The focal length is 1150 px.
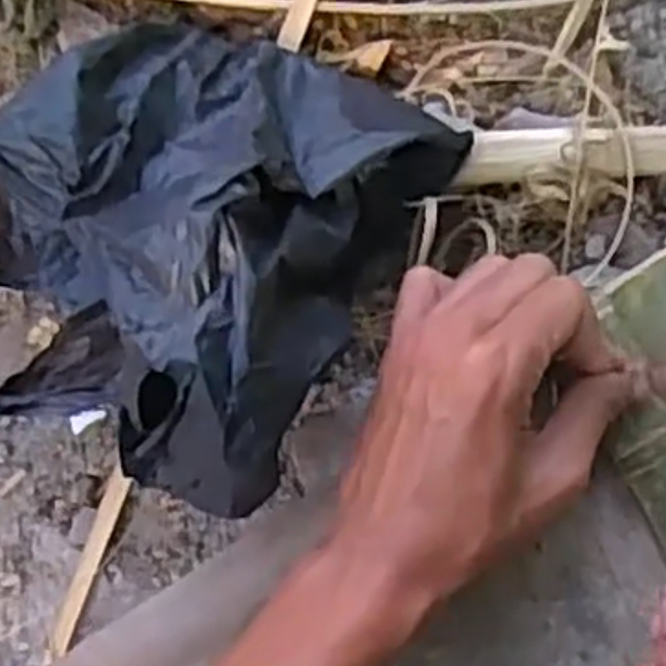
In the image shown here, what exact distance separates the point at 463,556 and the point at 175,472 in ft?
0.379

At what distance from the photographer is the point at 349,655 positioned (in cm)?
40.3

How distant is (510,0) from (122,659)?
0.352 m

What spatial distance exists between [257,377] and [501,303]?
0.094 m

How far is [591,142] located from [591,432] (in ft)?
0.489

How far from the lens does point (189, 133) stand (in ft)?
1.647

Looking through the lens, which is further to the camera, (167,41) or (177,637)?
(167,41)

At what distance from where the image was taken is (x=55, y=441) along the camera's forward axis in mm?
551

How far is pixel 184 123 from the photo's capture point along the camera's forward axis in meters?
0.504

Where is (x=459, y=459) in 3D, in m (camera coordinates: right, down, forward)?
(0.046, 0.046, 0.414)

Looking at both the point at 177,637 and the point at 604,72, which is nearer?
the point at 177,637

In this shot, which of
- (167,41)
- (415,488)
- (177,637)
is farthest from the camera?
(167,41)

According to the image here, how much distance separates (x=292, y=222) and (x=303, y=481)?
0.370 feet

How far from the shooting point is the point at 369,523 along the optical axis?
432 millimetres

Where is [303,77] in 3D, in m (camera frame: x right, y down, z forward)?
(-0.013, -0.111, 0.519)

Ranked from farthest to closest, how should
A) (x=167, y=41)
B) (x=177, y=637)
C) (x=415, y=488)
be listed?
(x=167, y=41)
(x=177, y=637)
(x=415, y=488)

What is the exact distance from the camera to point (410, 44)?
56.3 cm

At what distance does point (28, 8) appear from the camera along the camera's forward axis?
528 mm

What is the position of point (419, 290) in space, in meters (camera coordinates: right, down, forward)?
(0.034, -0.016, 0.466)

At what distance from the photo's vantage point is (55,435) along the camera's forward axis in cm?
55.1

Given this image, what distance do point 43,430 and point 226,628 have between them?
14.8cm

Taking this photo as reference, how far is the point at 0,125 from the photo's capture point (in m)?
0.480

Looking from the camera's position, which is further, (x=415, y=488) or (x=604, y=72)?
(x=604, y=72)
